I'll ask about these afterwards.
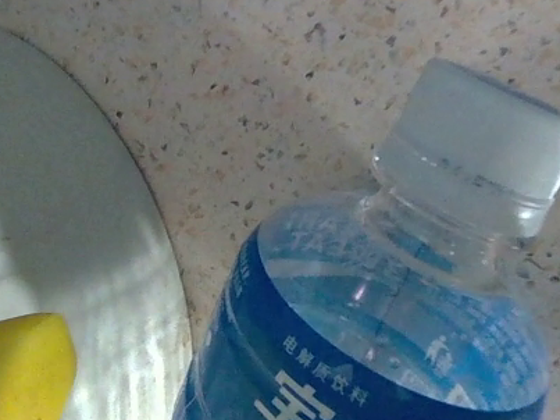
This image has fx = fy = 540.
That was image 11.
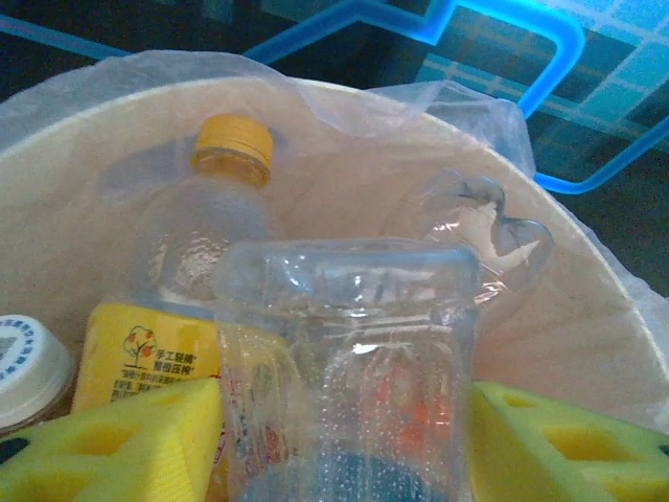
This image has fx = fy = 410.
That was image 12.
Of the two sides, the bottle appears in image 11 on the right.
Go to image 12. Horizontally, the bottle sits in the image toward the left.
